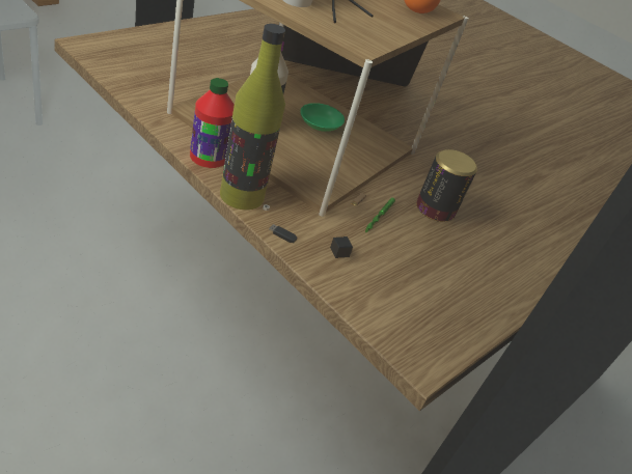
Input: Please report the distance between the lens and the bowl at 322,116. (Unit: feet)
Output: 4.3 ft.
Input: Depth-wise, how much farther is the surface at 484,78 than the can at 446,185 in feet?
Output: 1.8 ft.
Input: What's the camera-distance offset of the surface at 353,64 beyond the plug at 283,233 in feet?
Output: 1.5 ft.
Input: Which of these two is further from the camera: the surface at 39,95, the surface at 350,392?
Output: The surface at 39,95.
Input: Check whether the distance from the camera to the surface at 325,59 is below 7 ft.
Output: Yep.
